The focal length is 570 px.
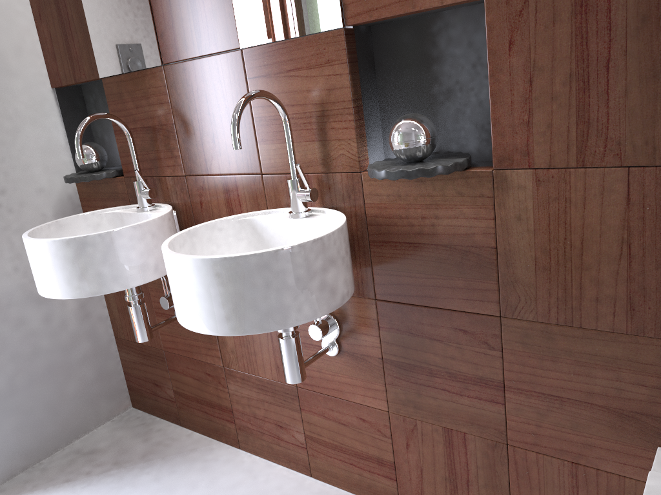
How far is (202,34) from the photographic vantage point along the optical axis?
1.50 metres

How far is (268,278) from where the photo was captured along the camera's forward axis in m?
1.11

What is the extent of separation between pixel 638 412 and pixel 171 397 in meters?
1.59

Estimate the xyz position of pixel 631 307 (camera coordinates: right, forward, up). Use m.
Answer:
(0.56, 1.06, -0.11)

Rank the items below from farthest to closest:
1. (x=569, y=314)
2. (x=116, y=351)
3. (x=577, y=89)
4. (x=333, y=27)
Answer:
1. (x=116, y=351)
2. (x=333, y=27)
3. (x=569, y=314)
4. (x=577, y=89)

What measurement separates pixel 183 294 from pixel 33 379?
3.86ft

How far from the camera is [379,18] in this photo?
46.7 inches

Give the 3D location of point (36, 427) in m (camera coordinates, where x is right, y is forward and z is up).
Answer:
(-1.04, 2.03, -0.64)

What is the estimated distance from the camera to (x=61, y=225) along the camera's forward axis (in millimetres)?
1777

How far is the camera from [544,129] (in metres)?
1.05

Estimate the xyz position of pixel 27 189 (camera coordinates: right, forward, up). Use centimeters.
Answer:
(-104, 196, 20)

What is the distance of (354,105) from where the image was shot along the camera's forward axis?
4.23ft

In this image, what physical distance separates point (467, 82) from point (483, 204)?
0.28 meters

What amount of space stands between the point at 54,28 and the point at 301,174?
1.15 m

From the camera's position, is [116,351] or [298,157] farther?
[116,351]

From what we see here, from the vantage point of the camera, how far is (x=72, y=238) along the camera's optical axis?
1.47 meters

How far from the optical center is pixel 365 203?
1.35m

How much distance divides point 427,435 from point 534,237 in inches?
23.9

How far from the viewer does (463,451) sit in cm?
139

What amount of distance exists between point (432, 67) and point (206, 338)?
1129 mm

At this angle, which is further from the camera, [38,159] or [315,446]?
[38,159]

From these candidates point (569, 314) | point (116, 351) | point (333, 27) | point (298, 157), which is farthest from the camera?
point (116, 351)

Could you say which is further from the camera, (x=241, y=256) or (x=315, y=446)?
(x=315, y=446)
